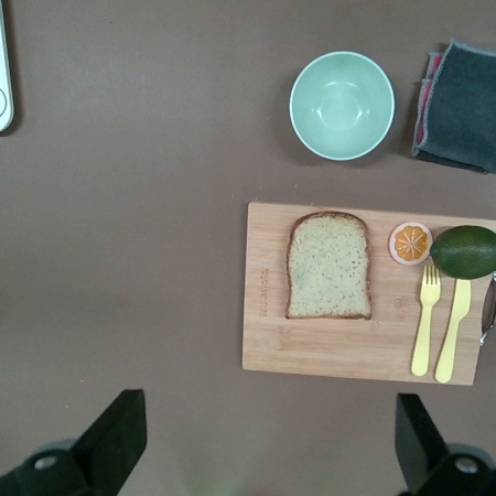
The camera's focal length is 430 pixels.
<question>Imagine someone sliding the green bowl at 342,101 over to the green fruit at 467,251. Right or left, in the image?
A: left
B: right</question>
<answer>B</answer>
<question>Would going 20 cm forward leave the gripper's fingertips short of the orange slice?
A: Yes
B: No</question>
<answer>A</answer>
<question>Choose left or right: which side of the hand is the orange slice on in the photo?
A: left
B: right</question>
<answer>B</answer>
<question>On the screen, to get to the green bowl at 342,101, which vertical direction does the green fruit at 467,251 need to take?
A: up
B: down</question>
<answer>A</answer>
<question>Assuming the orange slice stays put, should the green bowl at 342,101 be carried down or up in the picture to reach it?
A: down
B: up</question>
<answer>A</answer>
